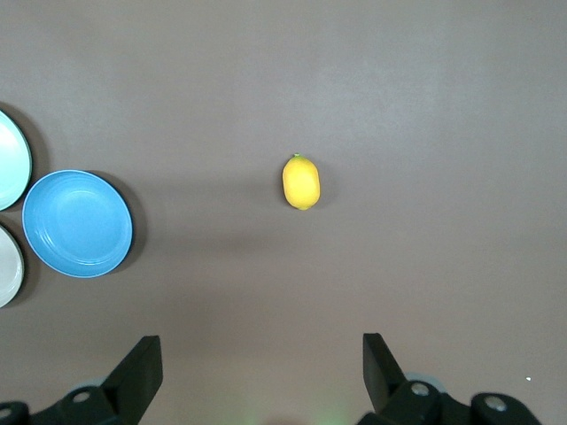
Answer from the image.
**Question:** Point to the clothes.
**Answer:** Not in view.

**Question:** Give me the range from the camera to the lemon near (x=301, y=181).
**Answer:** Around 0.537 meters.

